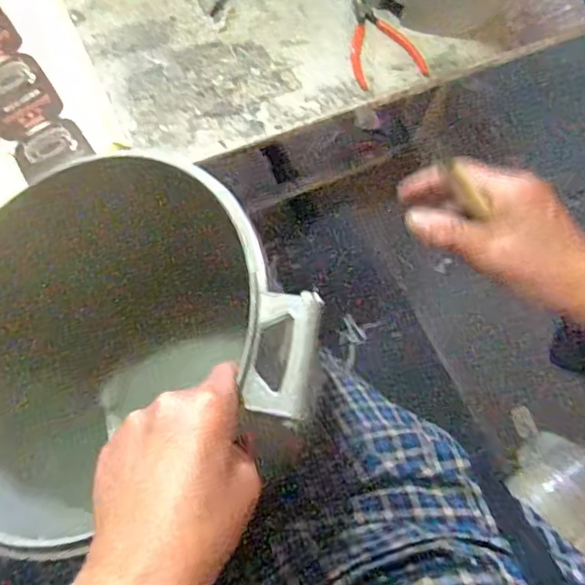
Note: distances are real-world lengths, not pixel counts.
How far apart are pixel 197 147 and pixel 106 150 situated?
0.337ft

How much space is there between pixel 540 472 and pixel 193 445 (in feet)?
1.511

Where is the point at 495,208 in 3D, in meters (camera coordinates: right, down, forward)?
(0.114, -0.051, 0.317)

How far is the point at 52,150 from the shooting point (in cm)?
58.6

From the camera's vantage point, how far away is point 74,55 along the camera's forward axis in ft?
2.034

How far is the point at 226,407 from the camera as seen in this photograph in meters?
0.288

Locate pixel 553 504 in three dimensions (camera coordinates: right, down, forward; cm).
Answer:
(24.3, 18.6, 59.5)

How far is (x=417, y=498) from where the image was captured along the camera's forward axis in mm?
483

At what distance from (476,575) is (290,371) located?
0.181 meters

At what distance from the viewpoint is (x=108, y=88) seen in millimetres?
615

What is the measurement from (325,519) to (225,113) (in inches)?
16.70

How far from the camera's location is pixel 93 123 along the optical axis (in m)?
0.599

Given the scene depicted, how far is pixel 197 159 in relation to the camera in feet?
2.007

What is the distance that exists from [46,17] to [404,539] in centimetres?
65.9

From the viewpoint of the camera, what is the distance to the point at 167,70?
2.082 feet

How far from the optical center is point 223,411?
0.285m

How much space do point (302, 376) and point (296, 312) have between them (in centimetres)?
3.4

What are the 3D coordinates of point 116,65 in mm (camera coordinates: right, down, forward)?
(-217, -279, 626)

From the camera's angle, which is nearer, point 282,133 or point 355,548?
point 355,548
